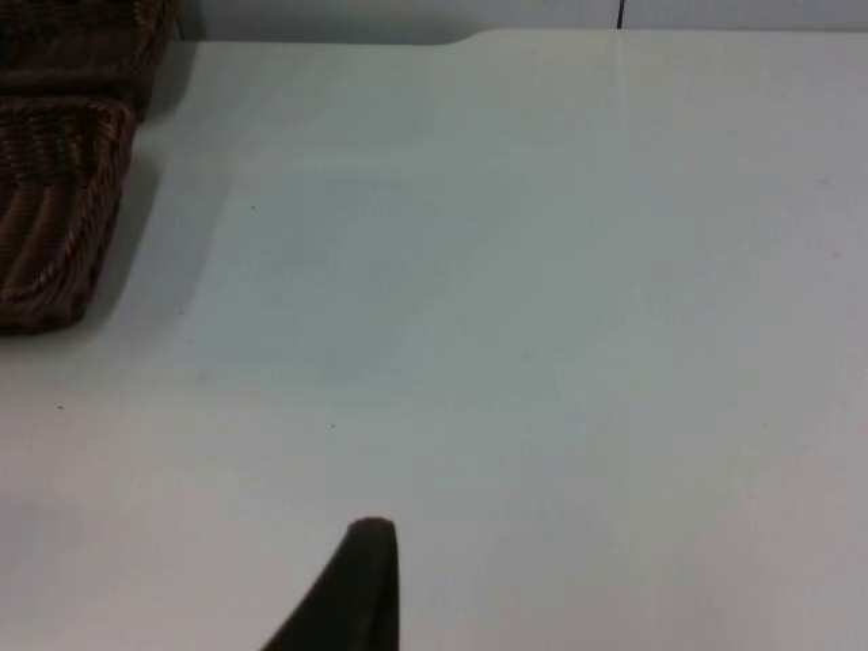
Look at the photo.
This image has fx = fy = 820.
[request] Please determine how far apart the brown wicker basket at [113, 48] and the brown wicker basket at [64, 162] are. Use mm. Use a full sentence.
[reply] Going straight from the brown wicker basket at [113, 48] to the brown wicker basket at [64, 162] covers 168 millimetres.
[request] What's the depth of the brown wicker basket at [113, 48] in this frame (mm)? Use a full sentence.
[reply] Measured from the camera, the brown wicker basket at [113, 48] is 702 millimetres away.
